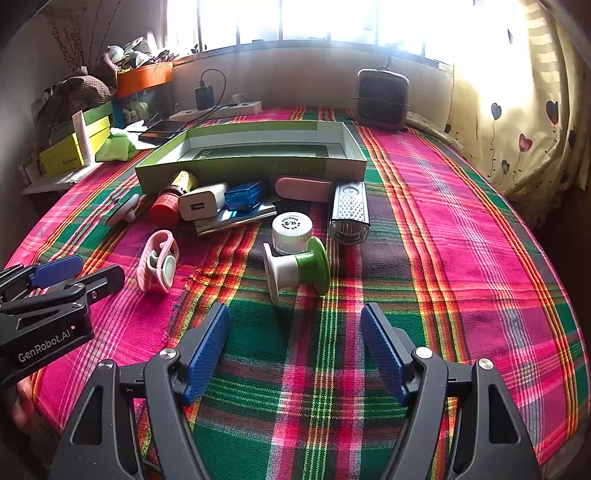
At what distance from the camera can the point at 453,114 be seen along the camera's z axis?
18.26 inches

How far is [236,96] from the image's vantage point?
0.517m

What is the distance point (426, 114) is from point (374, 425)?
73.5cm

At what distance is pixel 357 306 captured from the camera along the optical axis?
0.125 meters

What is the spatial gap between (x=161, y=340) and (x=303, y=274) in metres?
0.089

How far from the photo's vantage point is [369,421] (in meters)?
0.076

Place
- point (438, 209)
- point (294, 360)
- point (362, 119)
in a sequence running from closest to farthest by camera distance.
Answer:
point (294, 360)
point (438, 209)
point (362, 119)

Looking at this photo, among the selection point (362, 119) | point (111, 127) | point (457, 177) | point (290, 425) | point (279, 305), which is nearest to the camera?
point (290, 425)

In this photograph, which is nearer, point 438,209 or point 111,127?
point 438,209

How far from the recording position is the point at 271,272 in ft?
0.356

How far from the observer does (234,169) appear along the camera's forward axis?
7.93 inches

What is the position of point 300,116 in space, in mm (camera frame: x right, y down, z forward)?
(11, -286, 484)

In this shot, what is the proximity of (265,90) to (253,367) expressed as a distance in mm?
709

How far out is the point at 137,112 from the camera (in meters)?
0.514

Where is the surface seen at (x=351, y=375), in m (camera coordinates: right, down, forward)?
(0.027, 0.065, 0.095)

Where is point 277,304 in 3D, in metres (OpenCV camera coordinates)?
(-0.010, 0.036, 0.126)

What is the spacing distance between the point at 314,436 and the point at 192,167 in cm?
22.7

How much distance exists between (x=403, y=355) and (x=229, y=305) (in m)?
0.095

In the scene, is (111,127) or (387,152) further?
(111,127)

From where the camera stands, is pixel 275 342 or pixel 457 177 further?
pixel 457 177

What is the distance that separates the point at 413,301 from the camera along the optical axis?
12.6cm

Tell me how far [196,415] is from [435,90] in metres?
0.794

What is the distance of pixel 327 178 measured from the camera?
206mm
